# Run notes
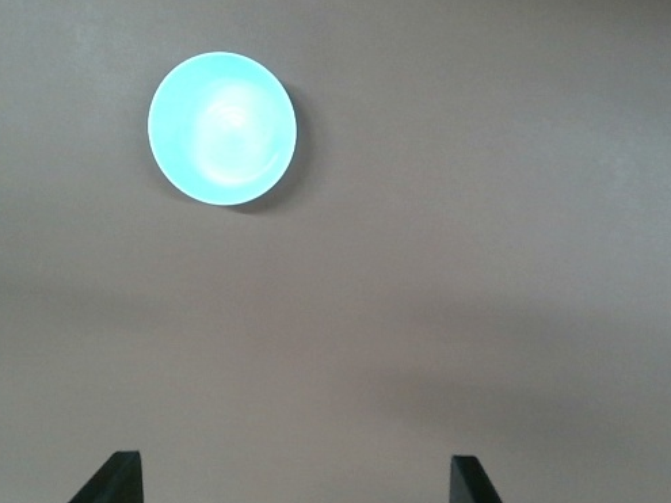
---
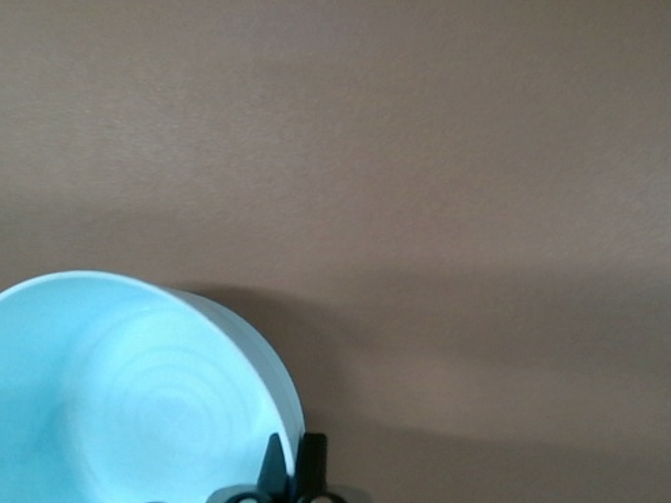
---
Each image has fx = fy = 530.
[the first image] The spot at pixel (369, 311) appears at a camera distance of 491 mm.
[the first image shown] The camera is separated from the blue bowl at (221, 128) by 461 mm.
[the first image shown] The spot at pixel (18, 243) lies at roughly 485 mm from the camera.
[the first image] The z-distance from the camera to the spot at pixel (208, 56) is 427 mm.
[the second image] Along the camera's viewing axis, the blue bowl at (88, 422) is 175 mm out.
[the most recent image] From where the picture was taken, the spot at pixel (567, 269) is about 176 mm away.
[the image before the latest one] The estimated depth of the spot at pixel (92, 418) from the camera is 509 mm.
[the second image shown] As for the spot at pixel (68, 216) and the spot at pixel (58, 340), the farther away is the spot at pixel (68, 216).
